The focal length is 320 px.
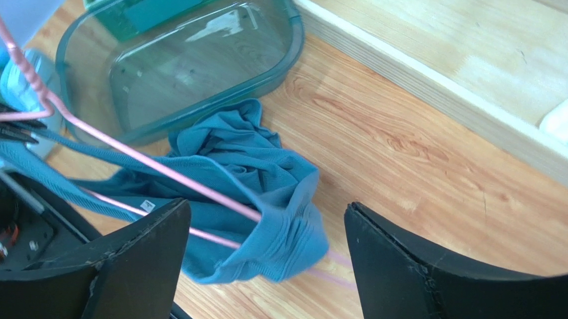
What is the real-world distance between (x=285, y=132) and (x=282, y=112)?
34mm

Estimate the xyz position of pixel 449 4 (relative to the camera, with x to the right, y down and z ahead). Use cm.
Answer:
(25.4, -23.8, 50.8)

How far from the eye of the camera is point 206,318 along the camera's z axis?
1.391 ft

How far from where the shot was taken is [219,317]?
1.385ft

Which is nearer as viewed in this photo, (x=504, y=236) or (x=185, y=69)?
(x=504, y=236)

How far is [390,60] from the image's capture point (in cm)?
44.8

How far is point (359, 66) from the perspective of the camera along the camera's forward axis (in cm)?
50.4

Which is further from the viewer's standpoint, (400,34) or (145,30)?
(145,30)

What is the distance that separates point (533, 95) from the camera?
1.479 ft

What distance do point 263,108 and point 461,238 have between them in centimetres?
32.6

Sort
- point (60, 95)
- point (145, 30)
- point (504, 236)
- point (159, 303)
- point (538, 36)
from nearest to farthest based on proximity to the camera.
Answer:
point (159, 303) → point (504, 236) → point (538, 36) → point (60, 95) → point (145, 30)

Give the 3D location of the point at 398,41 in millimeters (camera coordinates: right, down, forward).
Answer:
(174, -181, 502)

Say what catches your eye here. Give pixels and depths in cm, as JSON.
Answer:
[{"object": "tub", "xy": [176, 70], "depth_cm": 54.6}]

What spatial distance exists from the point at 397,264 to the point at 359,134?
397mm

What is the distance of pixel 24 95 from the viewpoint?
1.571ft

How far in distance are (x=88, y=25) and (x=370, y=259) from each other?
59.3 cm

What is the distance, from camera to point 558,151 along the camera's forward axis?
382 millimetres

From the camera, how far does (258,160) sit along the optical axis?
439 millimetres
